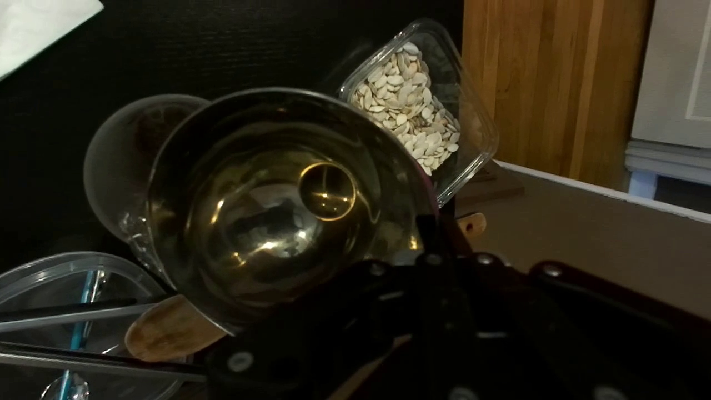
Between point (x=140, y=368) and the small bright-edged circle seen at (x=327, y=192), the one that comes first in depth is the small bright-edged circle seen at (x=327, y=192).
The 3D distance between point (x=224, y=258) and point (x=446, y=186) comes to 35.7 centimeters.
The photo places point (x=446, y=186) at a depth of 50.6 centimeters.
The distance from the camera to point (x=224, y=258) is 19.8 centimeters.
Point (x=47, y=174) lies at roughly 36.1 centimeters from the camera.
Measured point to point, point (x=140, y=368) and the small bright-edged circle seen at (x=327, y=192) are 25.1 centimeters apart.
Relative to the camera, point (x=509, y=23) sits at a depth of 140.5 centimeters.
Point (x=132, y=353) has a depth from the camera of 26.9 centimeters.
